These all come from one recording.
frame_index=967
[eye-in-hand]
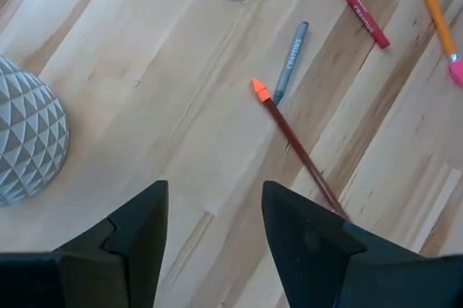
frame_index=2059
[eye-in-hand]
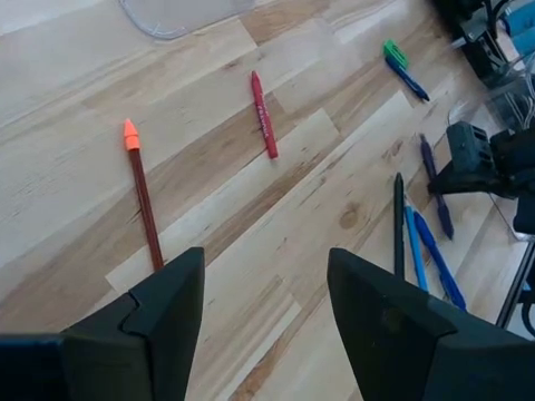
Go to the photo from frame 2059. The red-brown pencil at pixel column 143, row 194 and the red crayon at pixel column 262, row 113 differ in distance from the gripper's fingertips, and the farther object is the red crayon.
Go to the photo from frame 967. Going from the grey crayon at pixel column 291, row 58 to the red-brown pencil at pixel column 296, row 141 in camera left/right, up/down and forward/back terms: 0.3 centimetres right, 8.1 centimetres down and 0.7 centimetres back.
